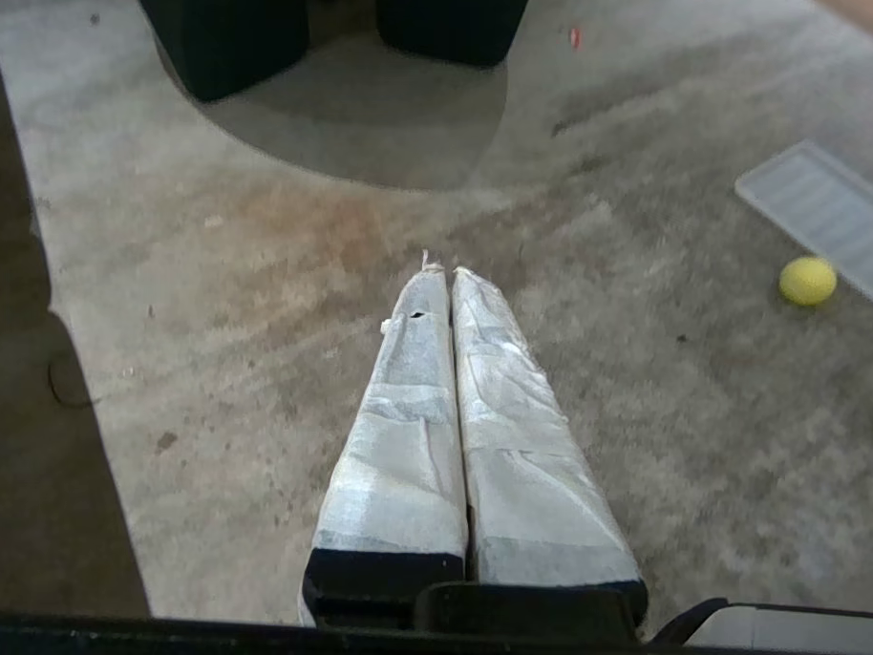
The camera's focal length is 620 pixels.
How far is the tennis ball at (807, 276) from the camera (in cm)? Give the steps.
Real size: about 6.6 cm
Edge pixels: (807, 257), (807, 306)
Size in the image = 306 - 257 = 49 px
Distance = focal length * real size / size in the image = 620 * 6.6 / 49 = 83.5 cm
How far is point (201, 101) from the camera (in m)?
1.058
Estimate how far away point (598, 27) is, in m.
1.183
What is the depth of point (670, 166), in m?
0.987
